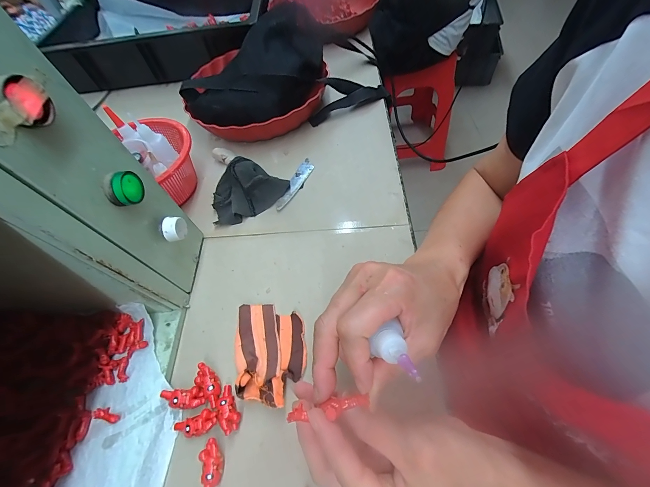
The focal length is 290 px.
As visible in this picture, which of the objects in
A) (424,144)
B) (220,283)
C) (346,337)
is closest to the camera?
(346,337)

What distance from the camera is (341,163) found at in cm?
43.6

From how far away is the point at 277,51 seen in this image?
1.414 feet

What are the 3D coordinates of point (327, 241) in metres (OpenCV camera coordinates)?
(0.003, -0.003, 0.364)

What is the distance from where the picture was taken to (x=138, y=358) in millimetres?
292

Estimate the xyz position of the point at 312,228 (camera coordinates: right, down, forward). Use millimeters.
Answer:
(-16, -19, 376)

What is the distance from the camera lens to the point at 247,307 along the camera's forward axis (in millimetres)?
319

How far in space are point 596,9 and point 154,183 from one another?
374 millimetres

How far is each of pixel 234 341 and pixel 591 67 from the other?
0.366 meters

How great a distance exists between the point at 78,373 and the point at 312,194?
1.058 ft

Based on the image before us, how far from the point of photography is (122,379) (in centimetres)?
27.8

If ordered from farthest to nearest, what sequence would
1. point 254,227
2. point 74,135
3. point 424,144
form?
point 424,144, point 254,227, point 74,135

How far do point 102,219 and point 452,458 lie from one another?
0.296 m

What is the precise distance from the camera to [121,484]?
0.243 meters

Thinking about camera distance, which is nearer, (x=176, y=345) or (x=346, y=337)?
(x=346, y=337)

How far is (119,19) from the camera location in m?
0.729

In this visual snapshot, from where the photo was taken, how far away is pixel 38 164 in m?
0.183

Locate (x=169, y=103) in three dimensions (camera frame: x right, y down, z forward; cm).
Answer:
(-30.9, -27.8, 56.8)

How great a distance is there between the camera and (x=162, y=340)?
30.6cm

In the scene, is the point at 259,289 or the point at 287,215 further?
the point at 287,215

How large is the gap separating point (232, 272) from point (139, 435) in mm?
175

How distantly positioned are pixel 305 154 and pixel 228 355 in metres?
0.309

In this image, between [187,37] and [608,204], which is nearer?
[608,204]
